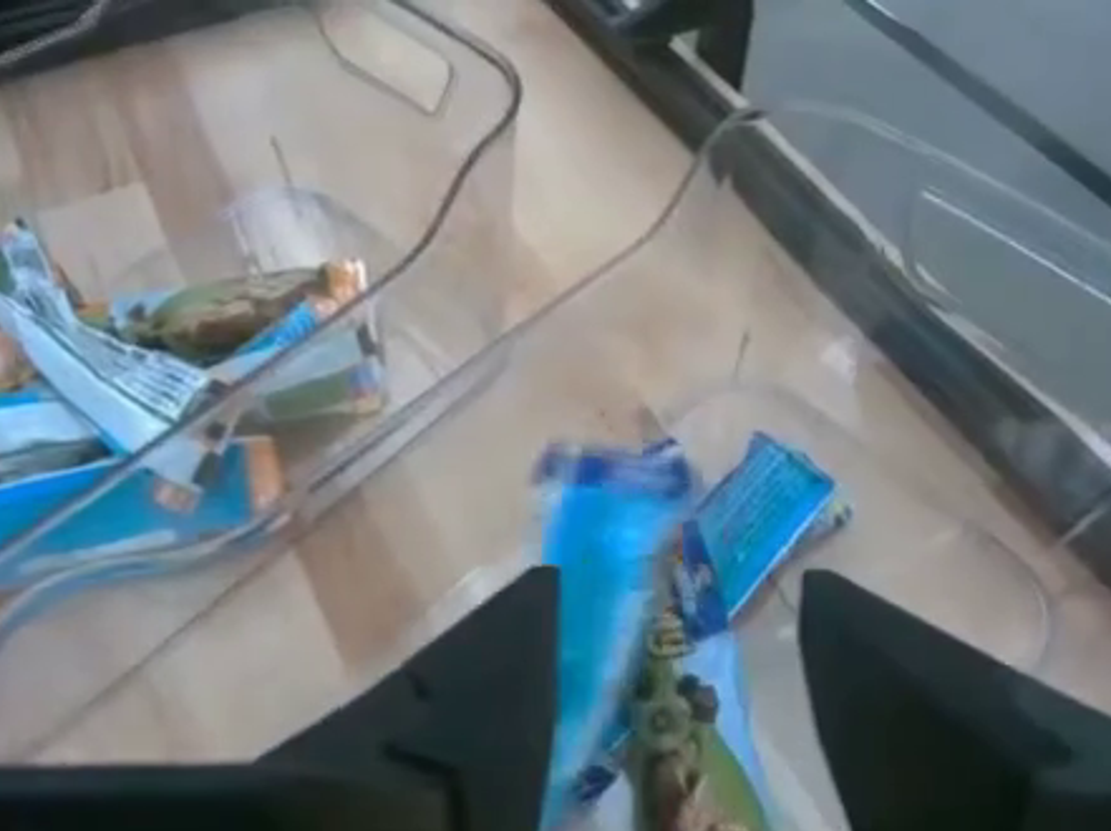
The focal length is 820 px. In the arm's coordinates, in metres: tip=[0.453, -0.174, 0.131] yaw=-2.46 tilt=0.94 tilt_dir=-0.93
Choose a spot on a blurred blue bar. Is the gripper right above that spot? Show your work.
Blurred blue bar: at (600, 618)
Going straight down, the gripper lands at: (621, 799)
Error right in the picture ≈ -0.007 m
Error up in the picture ≈ 0.040 m
Picture right, in the arm's axes = (cos(yaw), sin(yaw)) = (cos(-2.46), sin(-2.46)) = (-0.777, -0.630)
Picture up, in the arm's axes = (-sin(yaw), cos(yaw)) = (0.630, -0.777)
Move = error right × picture right + error up × picture up = -0.007 × (-0.777, -0.630) + 0.040 × (0.630, -0.777) = (0.031, -0.027) m
Target = tip + move = (0.453, -0.174) + (0.031, -0.027) = (0.484, -0.201) m
Distance to move = √(0.031² + (-0.027)²) = 0.041 m
Lined up (within 0.02 m)? 0.041 ≥ 0.02, so no
